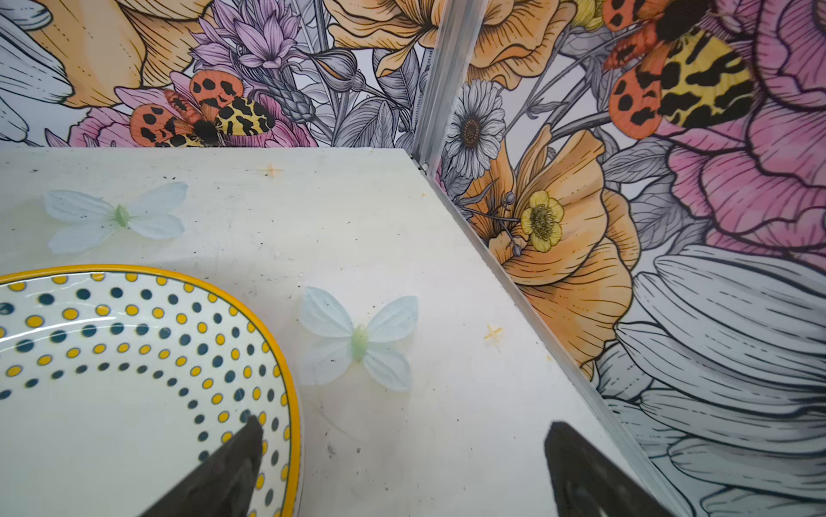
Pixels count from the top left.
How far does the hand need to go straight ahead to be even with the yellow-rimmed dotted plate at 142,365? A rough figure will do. 6 cm
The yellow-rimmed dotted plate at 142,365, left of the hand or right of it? left
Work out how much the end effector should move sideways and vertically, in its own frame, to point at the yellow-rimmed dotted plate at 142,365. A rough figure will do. 15 cm left and 3 cm down
